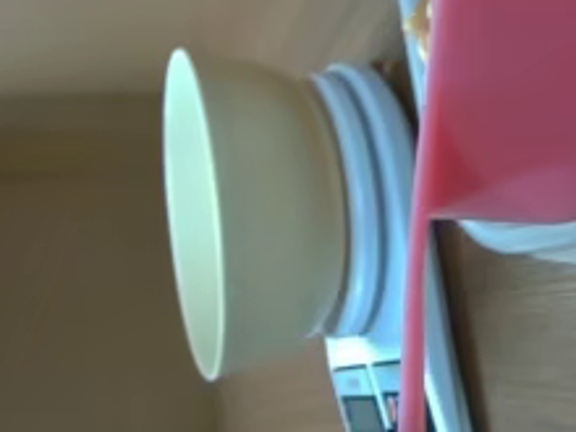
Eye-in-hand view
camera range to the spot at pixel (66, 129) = 121 cm
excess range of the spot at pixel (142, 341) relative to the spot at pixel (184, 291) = 70 cm
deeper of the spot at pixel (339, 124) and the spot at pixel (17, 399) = the spot at pixel (17, 399)
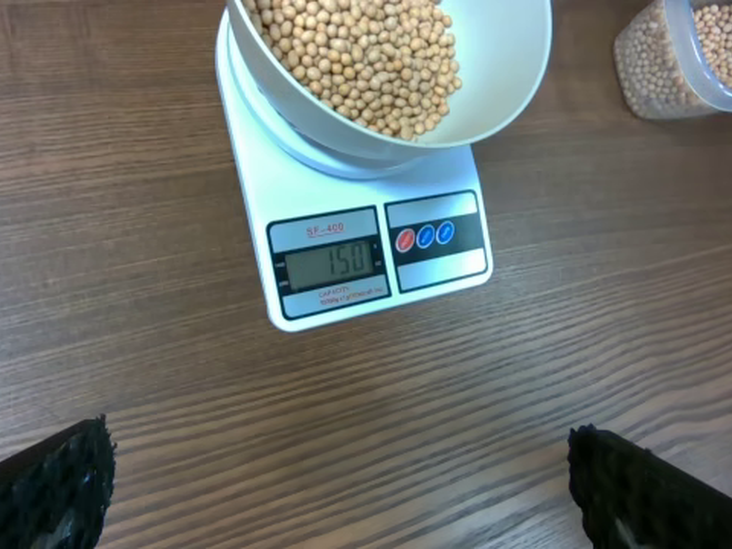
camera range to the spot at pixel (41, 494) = 7 cm
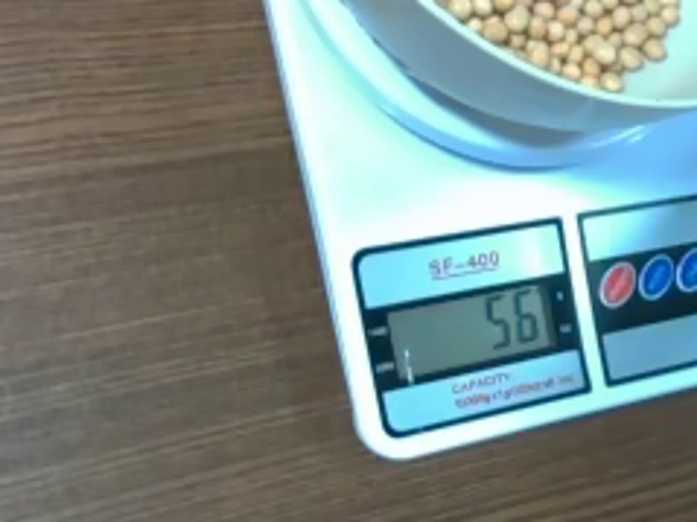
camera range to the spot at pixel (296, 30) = 29 cm
